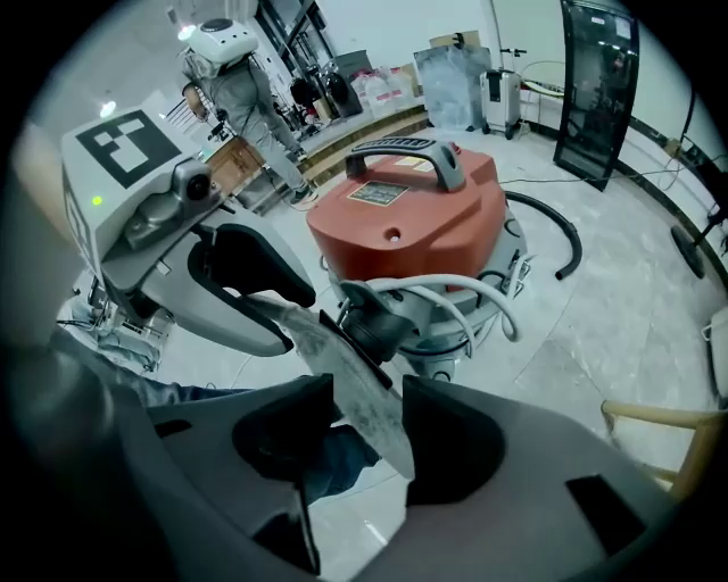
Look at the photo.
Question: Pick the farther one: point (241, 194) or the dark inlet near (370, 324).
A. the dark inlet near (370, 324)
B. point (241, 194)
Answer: B

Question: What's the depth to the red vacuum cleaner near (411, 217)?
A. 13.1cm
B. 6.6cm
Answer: A

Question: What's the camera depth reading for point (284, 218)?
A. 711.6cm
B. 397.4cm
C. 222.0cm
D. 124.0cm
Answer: D

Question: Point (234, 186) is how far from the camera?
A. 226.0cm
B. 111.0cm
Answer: B

